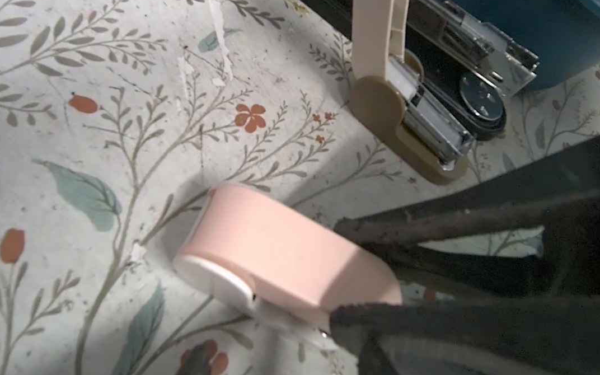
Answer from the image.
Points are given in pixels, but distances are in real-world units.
<question>What's the straight distance from the spot at 389,272 over to the spot at 525,7?</question>
<answer>15.4 centimeters</answer>
<question>From where the camera sits, does the spot at 240,26 lie nearer than the spot at 28,370?</question>
<answer>no</answer>
<question>Please compute the straight-line distance between the spot at 208,341 and the spot at 240,26.</question>
<answer>12.5 centimeters</answer>
